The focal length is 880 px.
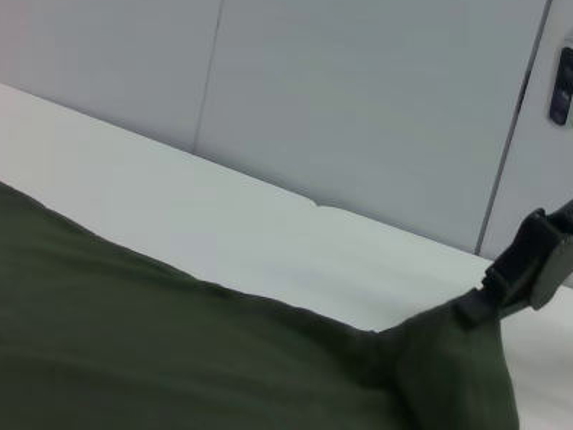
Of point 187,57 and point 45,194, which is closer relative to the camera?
point 45,194

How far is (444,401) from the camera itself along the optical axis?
1.883 feet

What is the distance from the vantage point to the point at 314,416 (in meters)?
0.567

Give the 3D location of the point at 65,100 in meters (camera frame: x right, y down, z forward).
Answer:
(-0.312, -0.162, 1.233)

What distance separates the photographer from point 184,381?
1.876ft

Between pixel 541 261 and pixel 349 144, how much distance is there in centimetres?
48.0

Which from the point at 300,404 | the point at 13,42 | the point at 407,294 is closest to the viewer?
the point at 300,404

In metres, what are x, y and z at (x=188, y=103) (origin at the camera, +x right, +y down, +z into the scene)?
(-0.128, -0.147, 1.147)

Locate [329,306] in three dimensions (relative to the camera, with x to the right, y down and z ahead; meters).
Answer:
(0.036, 0.077, 0.756)

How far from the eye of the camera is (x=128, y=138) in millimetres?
1145

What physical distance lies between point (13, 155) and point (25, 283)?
0.340m

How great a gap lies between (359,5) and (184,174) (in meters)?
0.286

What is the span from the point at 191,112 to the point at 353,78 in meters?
0.235

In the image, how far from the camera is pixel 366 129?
1.037 metres

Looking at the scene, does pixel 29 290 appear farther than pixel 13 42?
No

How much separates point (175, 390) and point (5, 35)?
85.9cm

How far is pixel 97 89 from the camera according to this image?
47.55 inches

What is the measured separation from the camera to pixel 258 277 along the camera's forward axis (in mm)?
782

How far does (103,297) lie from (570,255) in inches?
13.23

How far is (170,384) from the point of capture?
0.564 metres

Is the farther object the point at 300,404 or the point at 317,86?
the point at 317,86

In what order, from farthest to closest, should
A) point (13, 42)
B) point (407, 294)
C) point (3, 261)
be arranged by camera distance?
1. point (13, 42)
2. point (407, 294)
3. point (3, 261)

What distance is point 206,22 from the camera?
111.6cm
